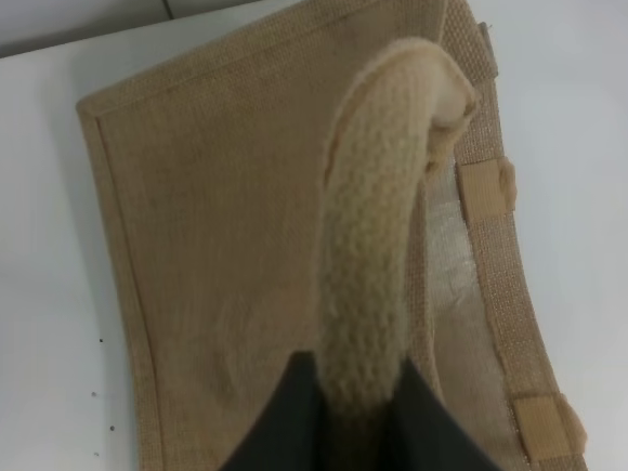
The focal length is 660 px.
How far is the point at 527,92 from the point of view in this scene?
0.363 meters

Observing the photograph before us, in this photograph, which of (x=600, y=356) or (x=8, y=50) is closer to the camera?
(x=600, y=356)

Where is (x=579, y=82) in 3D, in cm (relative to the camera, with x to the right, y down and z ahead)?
(14.6, -8.4, 36.2)

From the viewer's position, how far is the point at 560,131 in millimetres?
360

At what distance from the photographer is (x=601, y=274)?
0.351 m

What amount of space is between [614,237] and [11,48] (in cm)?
41.7

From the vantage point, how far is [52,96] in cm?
44.5

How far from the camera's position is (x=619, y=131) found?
358 mm

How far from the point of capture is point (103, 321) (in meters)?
0.435

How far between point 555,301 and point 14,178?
35.0 cm

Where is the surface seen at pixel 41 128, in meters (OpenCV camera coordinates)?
(-0.181, -0.072, 0.445)

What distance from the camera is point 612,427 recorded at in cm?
34.6

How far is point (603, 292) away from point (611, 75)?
119 millimetres

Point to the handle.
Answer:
(384,257)

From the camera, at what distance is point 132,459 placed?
0.426 metres

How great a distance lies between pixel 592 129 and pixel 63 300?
342 mm
